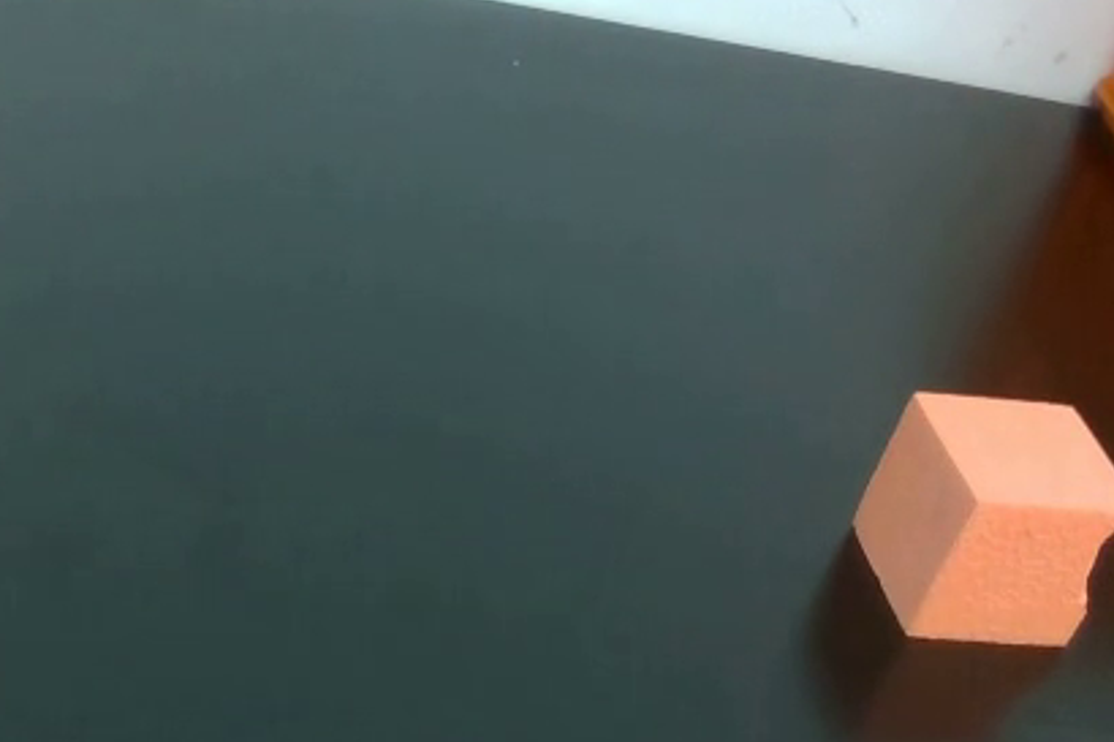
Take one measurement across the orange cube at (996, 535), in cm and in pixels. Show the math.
True span ≈ 5.1 cm
Opposite edges: (985, 642), (1010, 401)
Span in pixels = √((1010 − 985)² + (642 − 401)²) = 242 px
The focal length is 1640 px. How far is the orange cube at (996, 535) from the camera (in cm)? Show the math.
Depth = focal length × true span / span in pixels = 1640 × 5.1 / 242 = 34.6 cm
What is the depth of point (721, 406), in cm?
39.6
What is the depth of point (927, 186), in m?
0.509
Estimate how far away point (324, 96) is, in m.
0.494
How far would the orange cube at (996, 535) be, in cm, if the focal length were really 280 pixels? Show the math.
Depth = focal length × true span / span in pixels = 280 × 5.1 / 242 = 5.9 cm
